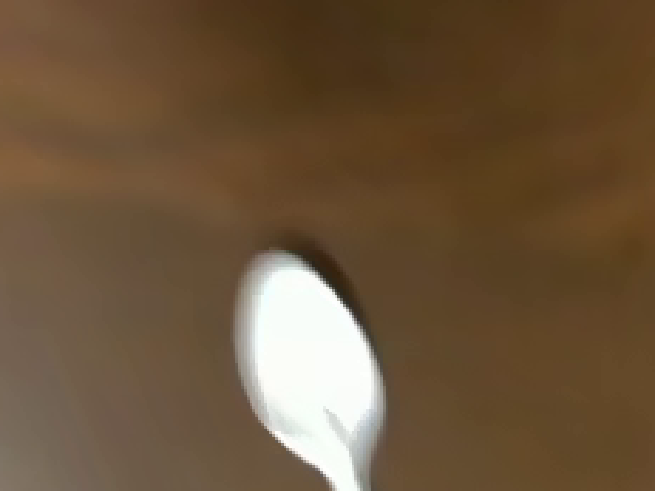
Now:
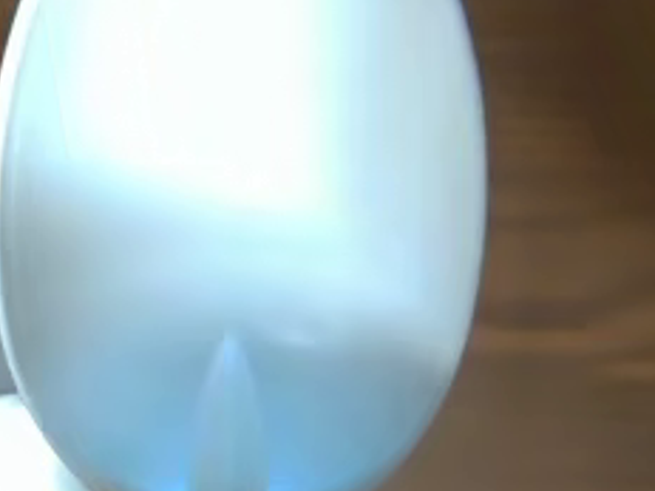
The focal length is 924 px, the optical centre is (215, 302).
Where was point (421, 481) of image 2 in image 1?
[8, 337]
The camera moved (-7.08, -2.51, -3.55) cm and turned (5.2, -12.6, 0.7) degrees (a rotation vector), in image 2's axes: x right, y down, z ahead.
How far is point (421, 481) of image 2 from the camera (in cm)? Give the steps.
Match in image 1: (8, 337)
Lens distortion: small
Corrected for the turn = (8, 337) rotated by (-5.2, 12.6, -0.7) degrees = (215, 421)
Disparity in x = 215 - 421 = -206 px
Pixels from centre = 215 - 215 = 0 px
Depth = (focal length · move right - pixels from centre · move ahead) / disparity = (924 · (-7.08) - 0 · (-3.55)) / (-206) = (-6541.92 - 0) / (-206) = -6541.92 / (-206) = 31.8 cm
